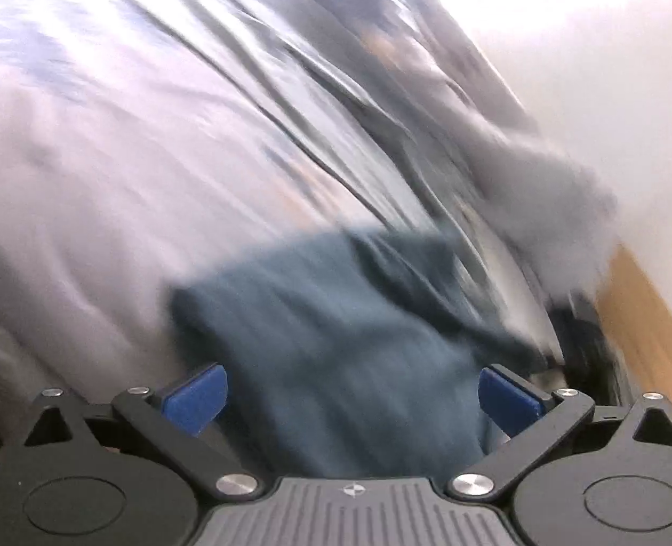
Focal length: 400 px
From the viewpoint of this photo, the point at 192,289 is 18 centimetres away.
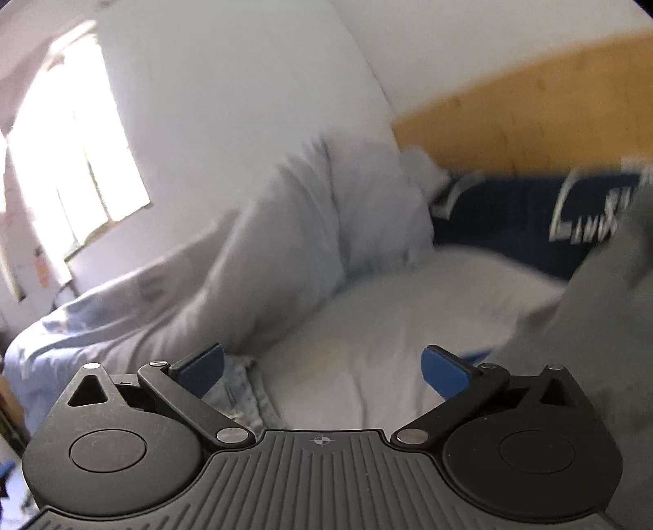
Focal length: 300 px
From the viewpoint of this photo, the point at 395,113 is 126 centimetres away.
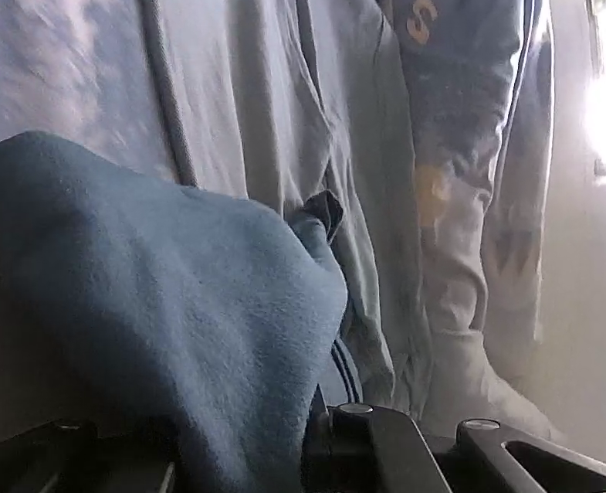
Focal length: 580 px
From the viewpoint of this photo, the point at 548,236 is 138 centimetres away.
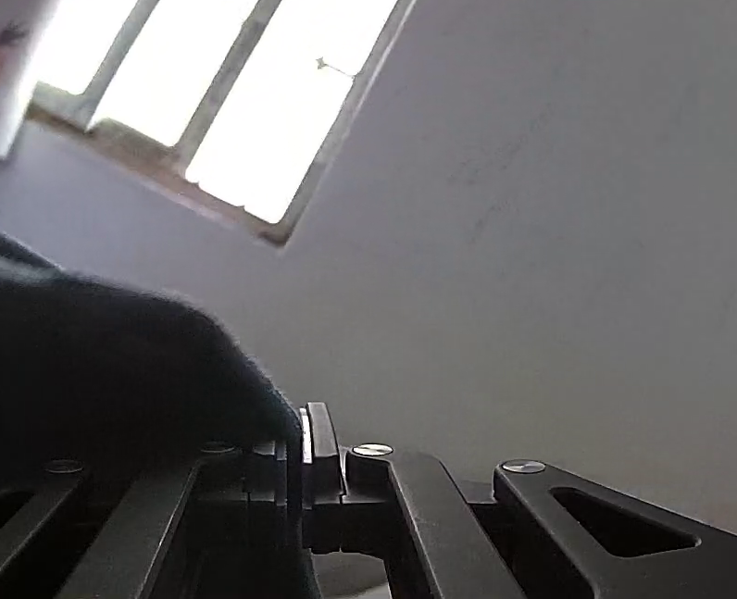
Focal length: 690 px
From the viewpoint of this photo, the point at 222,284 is 106 centimetres away.
